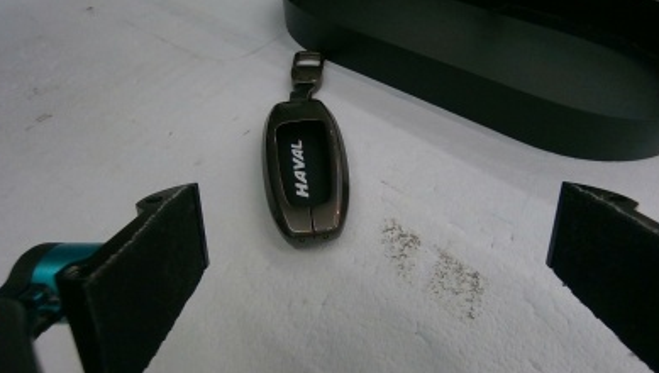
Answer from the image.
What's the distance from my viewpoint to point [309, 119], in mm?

The z-distance from the camera to point [309, 119] is 189 mm.

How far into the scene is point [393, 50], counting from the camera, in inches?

Seen from the camera, point [393, 50] lies at a depth of 8.5 in.

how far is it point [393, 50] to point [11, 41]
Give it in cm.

Point [393, 50] and point [11, 41] sit about 29.2 cm from each other.

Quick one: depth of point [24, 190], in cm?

Along the camera's viewing axis, point [24, 190] is 18.9 cm out.

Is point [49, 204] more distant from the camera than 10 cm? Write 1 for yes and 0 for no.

1

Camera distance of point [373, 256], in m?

The distance from the camera to point [373, 256] is 0.160 m.

